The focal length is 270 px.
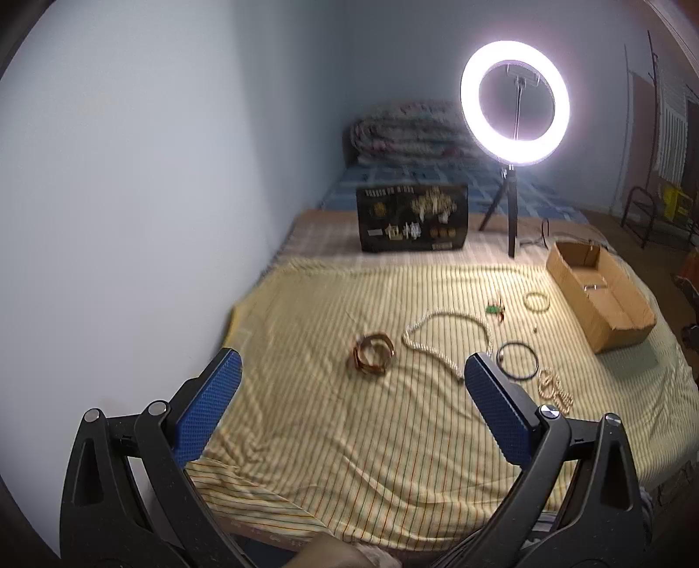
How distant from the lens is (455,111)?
1.025 m

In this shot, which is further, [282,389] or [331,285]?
[331,285]

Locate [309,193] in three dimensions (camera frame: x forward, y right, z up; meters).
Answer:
(0.813, -0.127, 0.259)

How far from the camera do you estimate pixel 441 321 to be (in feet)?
1.337

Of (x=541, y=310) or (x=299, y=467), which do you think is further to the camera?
(x=541, y=310)

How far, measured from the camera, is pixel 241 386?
336mm

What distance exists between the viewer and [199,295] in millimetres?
372

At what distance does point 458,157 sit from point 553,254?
90.3cm

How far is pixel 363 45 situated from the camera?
1.158 metres

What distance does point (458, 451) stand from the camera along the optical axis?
9.57 inches

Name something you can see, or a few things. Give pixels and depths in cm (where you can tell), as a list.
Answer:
- open cardboard box (599, 293)
- folded quilt (406, 131): 112.1 cm
- white bead necklace (441, 339)
- black printed box (413, 217): 54.2 cm
- tripod (513, 211): 51.5 cm
- dark ring bangle (518, 359)

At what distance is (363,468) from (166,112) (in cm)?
50.7

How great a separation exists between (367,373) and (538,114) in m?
0.592

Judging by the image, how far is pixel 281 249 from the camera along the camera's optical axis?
626mm

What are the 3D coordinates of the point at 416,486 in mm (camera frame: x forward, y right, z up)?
(214, 71, -223)

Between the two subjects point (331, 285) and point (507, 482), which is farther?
point (331, 285)

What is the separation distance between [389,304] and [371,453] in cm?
25.0

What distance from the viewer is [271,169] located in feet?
1.866
